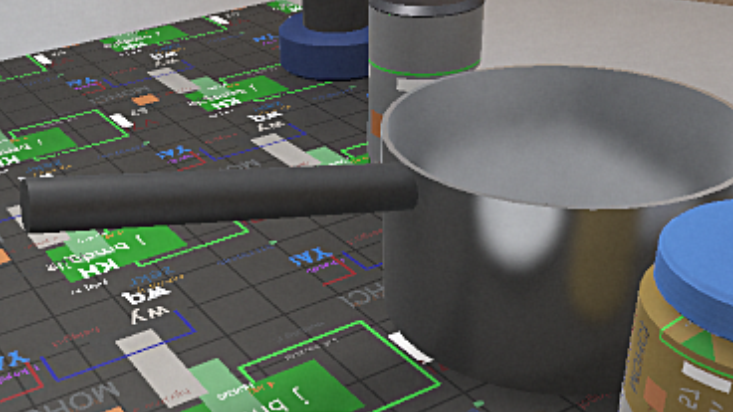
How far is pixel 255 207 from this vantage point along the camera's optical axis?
401mm

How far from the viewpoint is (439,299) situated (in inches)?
17.79

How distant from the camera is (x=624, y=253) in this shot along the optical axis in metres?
0.413

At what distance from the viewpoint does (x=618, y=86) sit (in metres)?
0.544

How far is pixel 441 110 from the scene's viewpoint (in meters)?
0.541

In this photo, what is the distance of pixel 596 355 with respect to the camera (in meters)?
0.437

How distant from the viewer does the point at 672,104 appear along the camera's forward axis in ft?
1.733

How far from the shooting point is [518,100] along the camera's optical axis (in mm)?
558

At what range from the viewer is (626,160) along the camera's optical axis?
0.556 metres

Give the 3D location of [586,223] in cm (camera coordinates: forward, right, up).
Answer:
(40.5, 8.7, -0.8)
